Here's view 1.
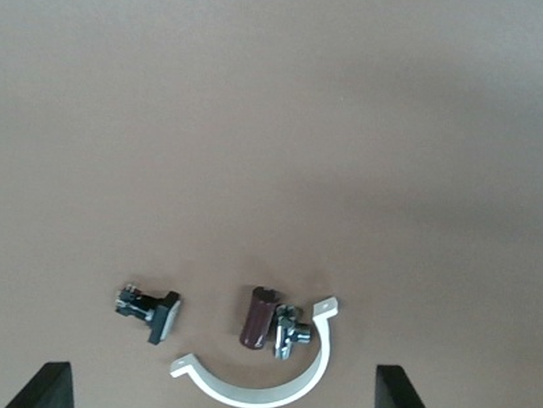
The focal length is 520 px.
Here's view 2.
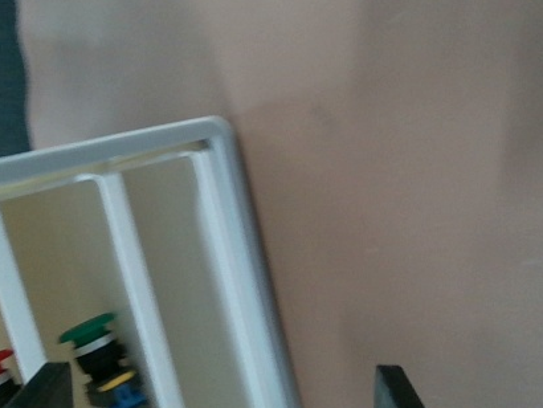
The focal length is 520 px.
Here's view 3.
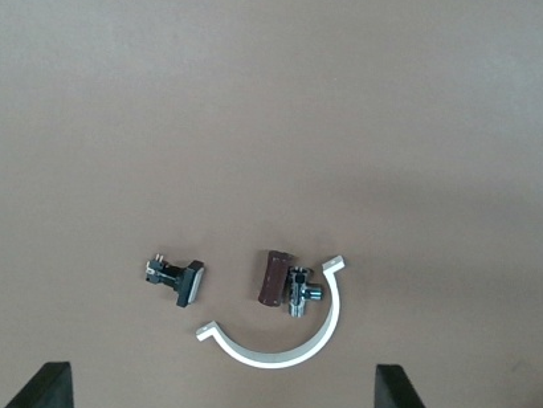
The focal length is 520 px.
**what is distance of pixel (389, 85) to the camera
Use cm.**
58.6

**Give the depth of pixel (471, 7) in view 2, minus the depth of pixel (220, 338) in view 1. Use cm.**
-36.4

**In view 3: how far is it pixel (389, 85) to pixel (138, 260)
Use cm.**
36.1

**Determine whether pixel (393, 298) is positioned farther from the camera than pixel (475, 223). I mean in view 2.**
yes

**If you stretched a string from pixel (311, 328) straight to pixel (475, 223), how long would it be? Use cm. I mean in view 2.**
14.0

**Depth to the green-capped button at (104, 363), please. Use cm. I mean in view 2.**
33.3

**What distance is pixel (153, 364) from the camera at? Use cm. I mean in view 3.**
64.8

